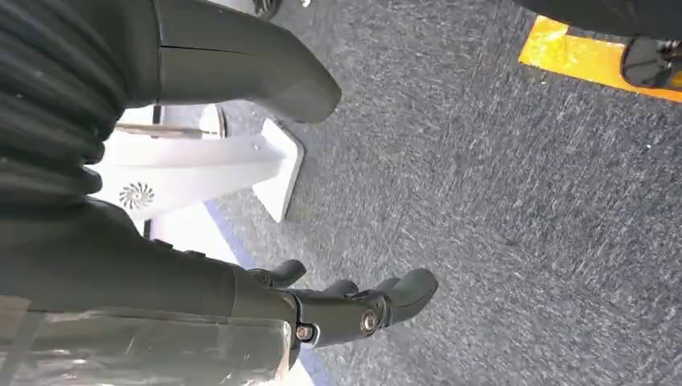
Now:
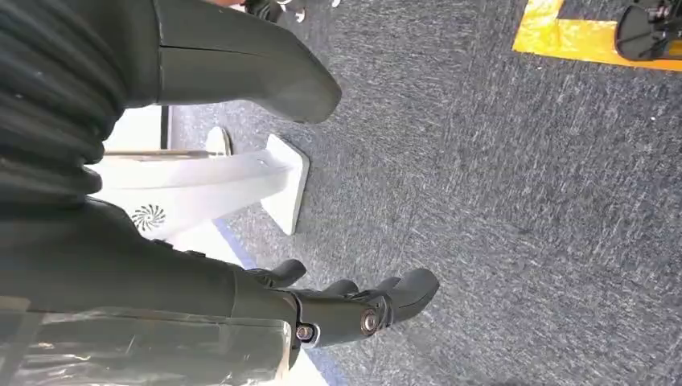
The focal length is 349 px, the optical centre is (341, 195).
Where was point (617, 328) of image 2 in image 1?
[591, 345]
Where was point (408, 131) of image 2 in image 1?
[406, 131]
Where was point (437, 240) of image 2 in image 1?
[426, 242]
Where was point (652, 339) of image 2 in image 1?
[623, 359]
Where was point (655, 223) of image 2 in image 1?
[639, 249]
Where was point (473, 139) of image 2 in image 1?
[470, 146]
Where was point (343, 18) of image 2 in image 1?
[350, 8]
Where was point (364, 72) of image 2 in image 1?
[367, 66]
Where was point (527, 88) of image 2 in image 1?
[528, 101]
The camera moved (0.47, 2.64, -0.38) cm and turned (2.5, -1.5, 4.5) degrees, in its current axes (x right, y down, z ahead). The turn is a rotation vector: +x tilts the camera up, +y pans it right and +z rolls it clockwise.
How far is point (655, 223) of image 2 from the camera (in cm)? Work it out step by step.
Match in image 1: (639, 249)
Lens distortion: small
Corrected for the turn = (639, 249) rotated by (-2.5, 1.5, -4.5) degrees = (661, 241)
Shift in y = 241 − 223 = 18 px
Pixels from centre = 241 − 195 = 46 px
Depth = (focal length × move down − pixels from centre × move ahead) ÷ shift = (349 × 2.64 − 46 × (-0.38)) ÷ 18 = (921.36 − (-17.48)) ÷ 18 = 938.84 ÷ 18 = 52.2 cm
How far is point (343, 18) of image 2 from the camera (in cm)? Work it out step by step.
Match in image 1: (350, 8)
Lens distortion: small
Corrected for the turn = (350, 8) rotated by (-2.5, 1.5, -4.5) degrees = (345, 27)
Shift in y = 27 − 18 = 9 px, too small to triangulate
Depth ≈ 101.1 cm
